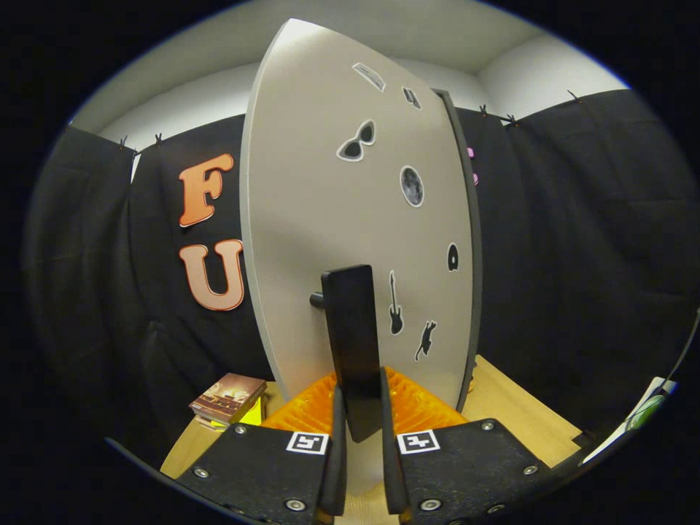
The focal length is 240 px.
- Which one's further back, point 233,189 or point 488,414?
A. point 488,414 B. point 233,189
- B.
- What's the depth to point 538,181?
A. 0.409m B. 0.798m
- B.
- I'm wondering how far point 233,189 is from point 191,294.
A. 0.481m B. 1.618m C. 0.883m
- A.
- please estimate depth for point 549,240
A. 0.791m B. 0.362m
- A.
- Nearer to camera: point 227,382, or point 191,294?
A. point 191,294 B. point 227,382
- B.
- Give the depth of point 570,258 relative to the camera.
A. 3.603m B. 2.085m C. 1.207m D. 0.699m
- D.
